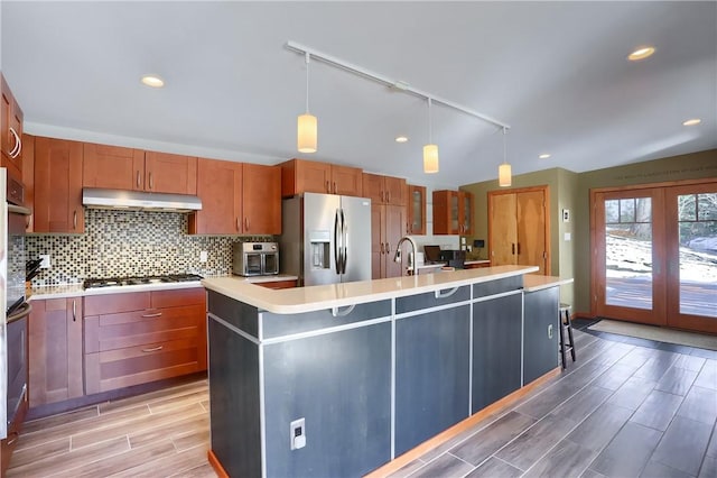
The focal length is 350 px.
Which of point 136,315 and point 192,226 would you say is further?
point 192,226

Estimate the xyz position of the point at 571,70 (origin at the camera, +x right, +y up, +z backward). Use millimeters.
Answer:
(1737, 1372, -2875)

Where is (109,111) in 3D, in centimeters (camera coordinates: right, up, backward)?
(-203, 104, -288)

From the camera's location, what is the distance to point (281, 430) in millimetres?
1587

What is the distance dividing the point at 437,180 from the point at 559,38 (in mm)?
3726

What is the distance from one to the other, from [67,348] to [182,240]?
52.7 inches

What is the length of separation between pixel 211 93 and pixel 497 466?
321 cm

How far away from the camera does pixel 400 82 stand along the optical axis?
284 cm

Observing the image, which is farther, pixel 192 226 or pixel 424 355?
pixel 192 226

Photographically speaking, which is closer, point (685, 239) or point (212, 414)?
point (212, 414)

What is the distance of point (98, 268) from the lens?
3.25m

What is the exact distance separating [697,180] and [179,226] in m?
6.62

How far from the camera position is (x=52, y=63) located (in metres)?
2.25

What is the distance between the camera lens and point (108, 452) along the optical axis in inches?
85.5

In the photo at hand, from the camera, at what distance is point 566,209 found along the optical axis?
5.61 metres

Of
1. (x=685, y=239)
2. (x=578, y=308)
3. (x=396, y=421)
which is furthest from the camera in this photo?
(x=578, y=308)

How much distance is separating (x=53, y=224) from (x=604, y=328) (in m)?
6.55

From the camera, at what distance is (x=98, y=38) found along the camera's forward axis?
6.81 feet

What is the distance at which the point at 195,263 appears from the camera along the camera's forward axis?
12.4ft

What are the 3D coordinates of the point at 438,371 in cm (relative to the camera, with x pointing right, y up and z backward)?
(50, -83, -222)

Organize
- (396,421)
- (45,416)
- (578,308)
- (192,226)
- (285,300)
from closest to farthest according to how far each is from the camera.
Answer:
(285,300), (396,421), (45,416), (192,226), (578,308)

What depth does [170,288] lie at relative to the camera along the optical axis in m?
3.09

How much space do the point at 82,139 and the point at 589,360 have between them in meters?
5.42
